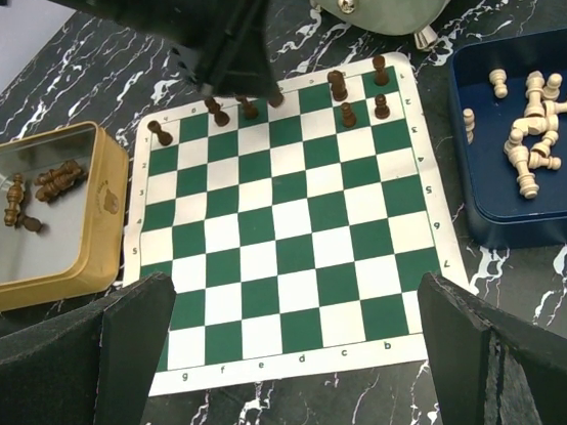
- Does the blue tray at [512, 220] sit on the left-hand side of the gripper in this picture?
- No.
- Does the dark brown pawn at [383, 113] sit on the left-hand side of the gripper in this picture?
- No.
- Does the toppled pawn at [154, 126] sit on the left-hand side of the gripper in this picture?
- Yes.
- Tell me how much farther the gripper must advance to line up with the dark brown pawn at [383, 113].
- 0.307 meters.
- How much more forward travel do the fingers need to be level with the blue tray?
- 0.140 meters.
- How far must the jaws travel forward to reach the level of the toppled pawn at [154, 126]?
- 0.330 meters.
